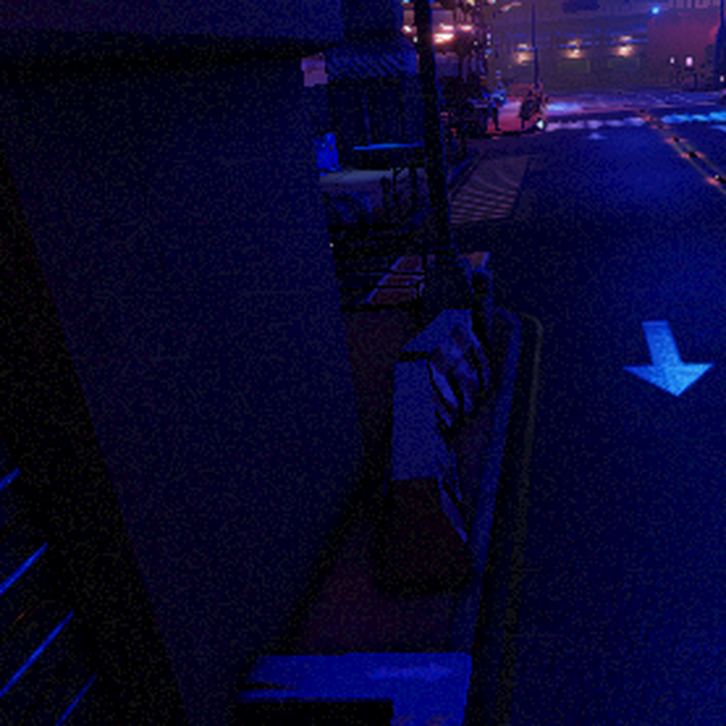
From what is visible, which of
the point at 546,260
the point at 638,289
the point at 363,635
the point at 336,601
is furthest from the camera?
the point at 546,260

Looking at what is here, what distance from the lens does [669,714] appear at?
4.48 meters

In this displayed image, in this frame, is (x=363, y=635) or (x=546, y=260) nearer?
(x=363, y=635)

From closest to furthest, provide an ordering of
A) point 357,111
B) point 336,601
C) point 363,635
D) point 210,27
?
point 210,27 → point 363,635 → point 336,601 → point 357,111

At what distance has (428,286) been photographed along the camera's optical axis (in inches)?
466

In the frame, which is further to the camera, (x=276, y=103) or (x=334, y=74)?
(x=334, y=74)

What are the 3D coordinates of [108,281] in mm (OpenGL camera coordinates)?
(-1028, 302, -3913)

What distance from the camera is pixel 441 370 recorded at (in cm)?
840

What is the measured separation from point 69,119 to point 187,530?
1881 mm

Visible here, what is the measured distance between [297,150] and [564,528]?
11.6 feet

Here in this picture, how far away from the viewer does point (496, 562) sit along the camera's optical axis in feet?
20.9

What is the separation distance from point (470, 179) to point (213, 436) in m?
24.4

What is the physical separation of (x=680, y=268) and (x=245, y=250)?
1101 centimetres

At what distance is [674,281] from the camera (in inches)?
538

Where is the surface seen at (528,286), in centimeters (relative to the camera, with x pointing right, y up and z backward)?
(287, 124, -1438)

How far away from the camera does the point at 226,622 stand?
4.67 metres

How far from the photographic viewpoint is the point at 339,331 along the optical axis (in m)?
7.29

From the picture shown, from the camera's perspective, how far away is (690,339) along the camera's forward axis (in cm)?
1082

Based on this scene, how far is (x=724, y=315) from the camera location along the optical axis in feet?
38.1

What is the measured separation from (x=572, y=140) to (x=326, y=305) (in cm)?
3288

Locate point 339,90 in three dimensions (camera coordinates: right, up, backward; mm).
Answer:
(-466, 9130, -31614)

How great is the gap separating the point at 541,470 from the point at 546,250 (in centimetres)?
992
